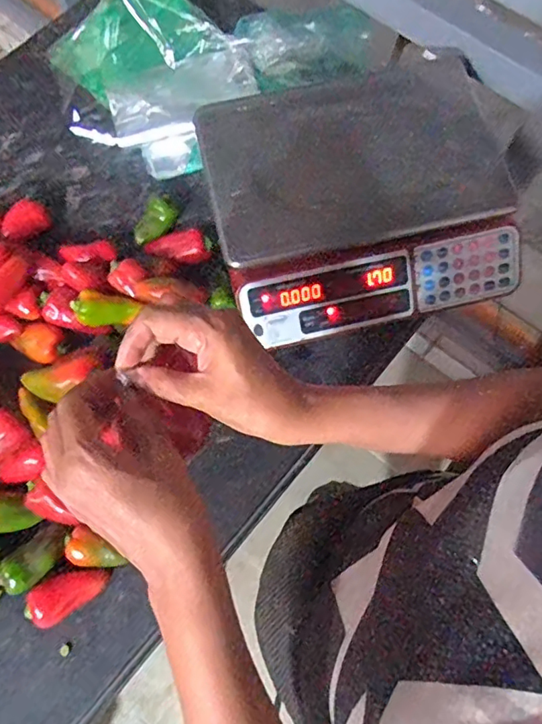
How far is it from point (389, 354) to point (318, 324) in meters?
0.114

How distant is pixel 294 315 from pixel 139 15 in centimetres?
46.8

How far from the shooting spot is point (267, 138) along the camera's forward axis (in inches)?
24.87

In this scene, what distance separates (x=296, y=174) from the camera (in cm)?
62.8

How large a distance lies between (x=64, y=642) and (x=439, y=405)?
477 mm

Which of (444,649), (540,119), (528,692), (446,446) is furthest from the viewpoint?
(540,119)

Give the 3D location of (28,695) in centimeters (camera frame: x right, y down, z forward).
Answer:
(-26.0, 35.8, 56.4)

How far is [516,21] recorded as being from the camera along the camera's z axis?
0.639 metres

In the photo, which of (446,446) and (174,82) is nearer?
(446,446)

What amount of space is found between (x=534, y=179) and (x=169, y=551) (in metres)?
0.768

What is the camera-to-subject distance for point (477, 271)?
633mm

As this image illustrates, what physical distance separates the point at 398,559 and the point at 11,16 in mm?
1887

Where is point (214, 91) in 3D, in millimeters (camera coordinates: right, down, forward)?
(-82, -393, 763)

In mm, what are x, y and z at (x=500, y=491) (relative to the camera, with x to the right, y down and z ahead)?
(102, 57, 234)

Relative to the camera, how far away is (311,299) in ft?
2.044

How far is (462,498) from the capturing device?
0.263m

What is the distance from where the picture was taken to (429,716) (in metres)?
0.204

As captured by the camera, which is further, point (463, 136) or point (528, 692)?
point (463, 136)

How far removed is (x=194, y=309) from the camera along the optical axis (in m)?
0.326

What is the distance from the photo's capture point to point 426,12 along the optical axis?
70.8 cm

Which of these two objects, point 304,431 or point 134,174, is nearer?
point 304,431

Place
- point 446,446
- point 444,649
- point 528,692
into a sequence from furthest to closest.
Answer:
point 446,446 > point 444,649 > point 528,692

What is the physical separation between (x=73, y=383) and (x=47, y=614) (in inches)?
9.48
